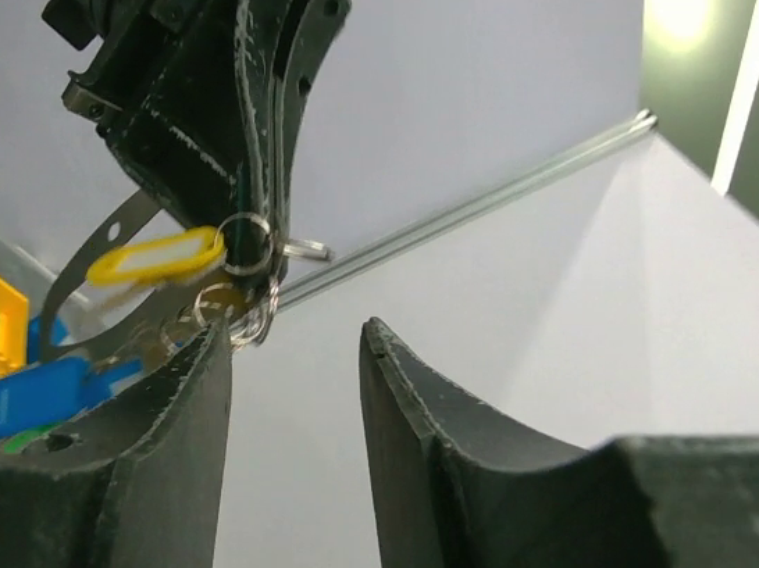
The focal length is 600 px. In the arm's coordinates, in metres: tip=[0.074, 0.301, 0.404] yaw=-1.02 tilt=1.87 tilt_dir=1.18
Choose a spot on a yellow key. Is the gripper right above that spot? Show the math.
Yellow key: at (145, 259)
Going straight down, the gripper lands: left of the picture
Offset right in the picture ≈ -0.029 m (as if seen from straight overhead; perspective puts the point's pixel right of the landing spot)
Offset up in the picture ≈ 0.046 m
Picture right, in the arm's axes = (cos(yaw), sin(yaw)) = (cos(-1.02), sin(-1.02)) = (0.523, -0.852)
Picture up, in the arm's axes = (-sin(yaw), cos(yaw)) = (0.852, 0.523)
Move = offset right × picture right + offset up × picture up = -0.029 × (0.523, -0.852) + 0.046 × (0.852, 0.523) = (0.024, 0.049) m
Goal = tip + move = (0.074, 0.301) + (0.024, 0.049) = (0.098, 0.350) m
Length of the move = √(0.024² + 0.049²) = 0.055 m
Lined up (within 0.02 m)? 0.055 ≥ 0.02, so no
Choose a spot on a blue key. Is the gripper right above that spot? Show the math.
Blue key: at (43, 395)
Going straight down, the gripper lands: left of the picture
Offset right in the picture ≈ -0.005 m (as if seen from straight overhead; perspective puts the point's pixel right of the landing spot)
Offset up in the picture ≈ 0.048 m
Picture right, in the arm's axes = (cos(yaw), sin(yaw)) = (cos(-1.02), sin(-1.02)) = (0.523, -0.852)
Picture up, in the arm's axes = (-sin(yaw), cos(yaw)) = (0.852, 0.523)
Move = offset right × picture right + offset up × picture up = -0.005 × (0.523, -0.852) + 0.048 × (0.852, 0.523) = (0.038, 0.029) m
Goal = tip + move = (0.074, 0.301) + (0.038, 0.029) = (0.112, 0.330) m
Length of the move = √(0.038² + 0.029²) = 0.048 m
Lined up (within 0.02 m)? 0.048 ≥ 0.02, so no
